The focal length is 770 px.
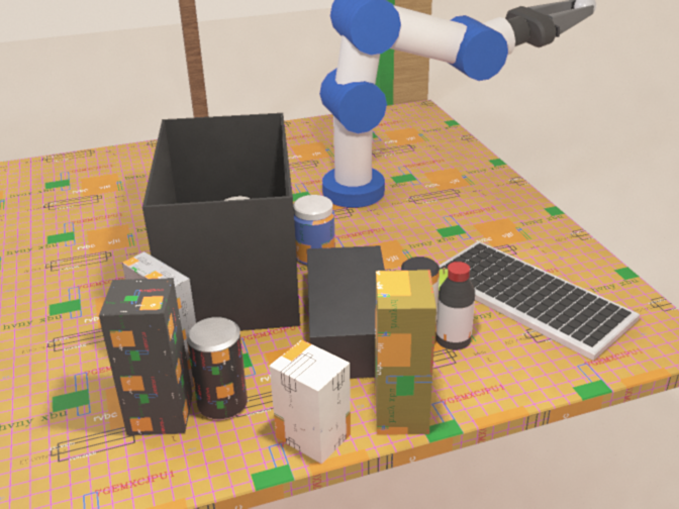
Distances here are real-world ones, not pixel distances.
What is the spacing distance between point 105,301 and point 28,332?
1.094 ft

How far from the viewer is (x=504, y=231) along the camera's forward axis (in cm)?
138.2

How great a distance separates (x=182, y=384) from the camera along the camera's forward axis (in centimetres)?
97.3

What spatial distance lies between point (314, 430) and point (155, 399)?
0.202 m

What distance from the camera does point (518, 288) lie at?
1.205m

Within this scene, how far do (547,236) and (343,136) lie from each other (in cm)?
40.9

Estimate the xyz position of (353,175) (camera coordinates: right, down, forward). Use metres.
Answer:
(0.026, -0.149, 1.452)

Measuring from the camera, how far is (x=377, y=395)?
3.072 feet

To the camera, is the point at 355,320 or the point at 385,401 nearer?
the point at 385,401

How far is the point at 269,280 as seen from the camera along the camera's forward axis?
3.650ft

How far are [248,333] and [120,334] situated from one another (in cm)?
28.3

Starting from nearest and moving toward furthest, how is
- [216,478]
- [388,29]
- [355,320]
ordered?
[216,478] < [355,320] < [388,29]

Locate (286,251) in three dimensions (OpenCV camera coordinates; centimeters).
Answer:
(-7.5, -0.4, 109.0)

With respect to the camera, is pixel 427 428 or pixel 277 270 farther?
pixel 277 270

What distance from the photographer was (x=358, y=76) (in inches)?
53.19

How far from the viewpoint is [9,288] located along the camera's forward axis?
126.3cm

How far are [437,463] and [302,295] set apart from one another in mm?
927

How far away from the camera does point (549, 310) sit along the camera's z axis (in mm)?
1155

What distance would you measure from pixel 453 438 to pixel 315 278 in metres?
0.311

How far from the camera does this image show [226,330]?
961 mm

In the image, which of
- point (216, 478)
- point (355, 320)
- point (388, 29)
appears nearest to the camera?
point (216, 478)

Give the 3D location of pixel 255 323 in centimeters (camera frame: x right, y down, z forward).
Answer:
(-12.5, 10.3, 115.2)
